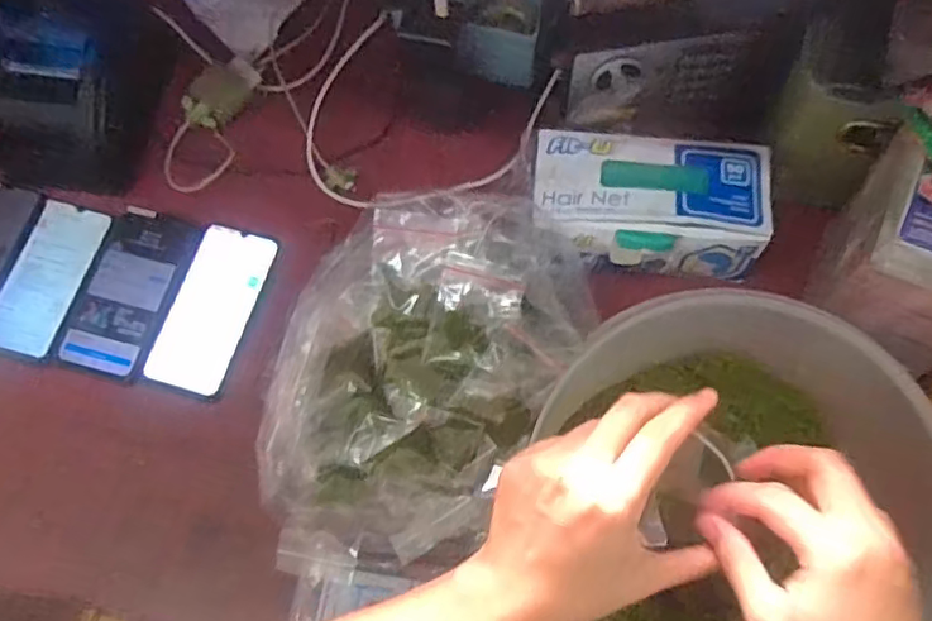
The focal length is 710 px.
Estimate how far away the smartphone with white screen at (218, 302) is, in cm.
67.0
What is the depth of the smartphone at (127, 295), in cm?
66.5
